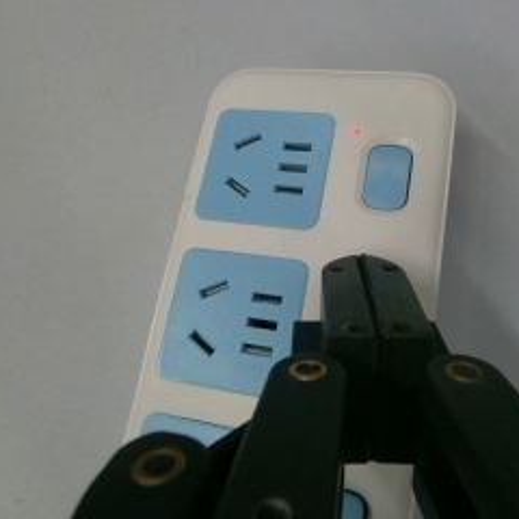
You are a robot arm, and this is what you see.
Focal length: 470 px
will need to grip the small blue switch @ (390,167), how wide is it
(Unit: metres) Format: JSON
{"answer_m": 0.011}
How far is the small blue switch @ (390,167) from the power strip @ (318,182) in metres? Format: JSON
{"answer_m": 0.019}
